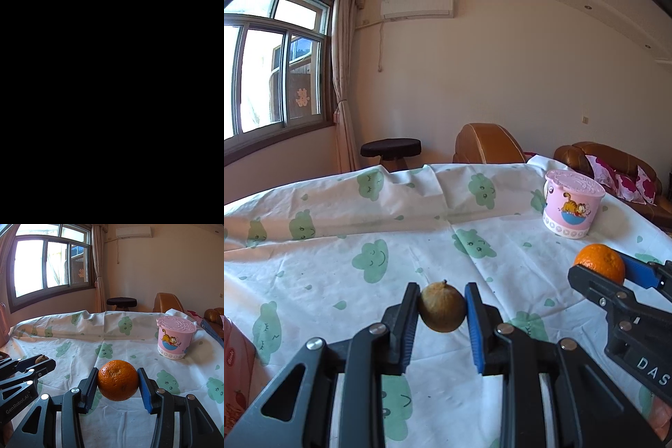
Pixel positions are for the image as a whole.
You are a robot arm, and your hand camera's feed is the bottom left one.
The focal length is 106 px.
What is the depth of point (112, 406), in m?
0.142
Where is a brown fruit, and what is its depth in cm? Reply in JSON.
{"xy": [41, 358], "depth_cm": 13.1}
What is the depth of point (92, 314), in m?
0.364
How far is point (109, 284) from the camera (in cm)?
224.1
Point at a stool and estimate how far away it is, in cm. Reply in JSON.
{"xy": [121, 302], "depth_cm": 185.6}
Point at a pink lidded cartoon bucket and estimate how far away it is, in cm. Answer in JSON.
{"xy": [175, 339], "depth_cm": 20.4}
